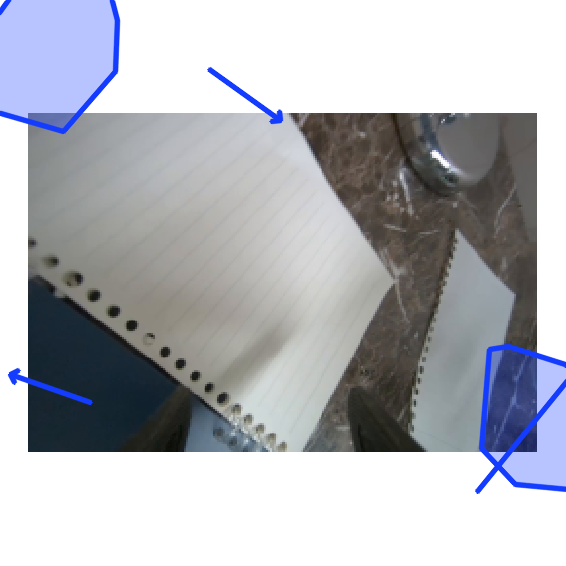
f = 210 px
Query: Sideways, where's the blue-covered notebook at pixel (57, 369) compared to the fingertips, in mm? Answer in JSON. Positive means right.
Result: {"right_mm": -90}
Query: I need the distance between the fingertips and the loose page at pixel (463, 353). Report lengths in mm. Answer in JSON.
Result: {"answer_mm": 241}
